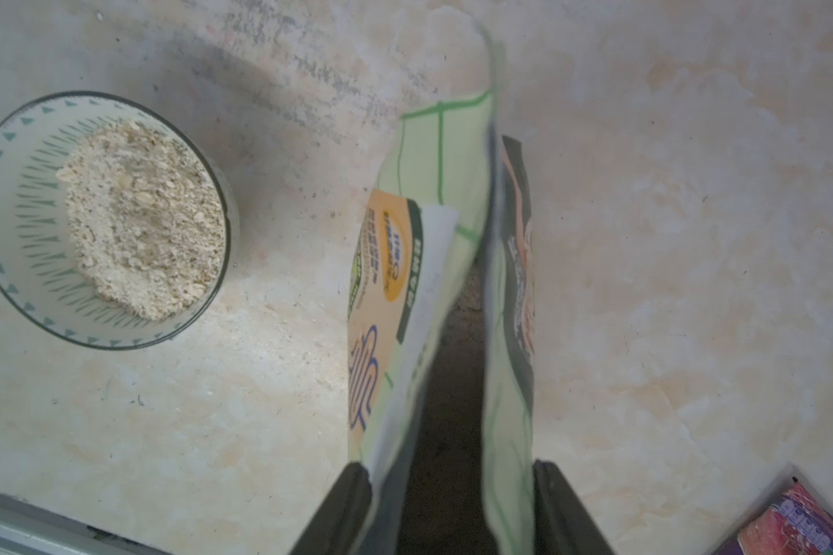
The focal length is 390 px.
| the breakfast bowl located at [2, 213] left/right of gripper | left |
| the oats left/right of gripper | left |
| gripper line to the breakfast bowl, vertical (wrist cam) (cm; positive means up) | 1.7 |
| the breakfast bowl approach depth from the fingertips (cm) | 10.8 |
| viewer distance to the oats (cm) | 20.0 |
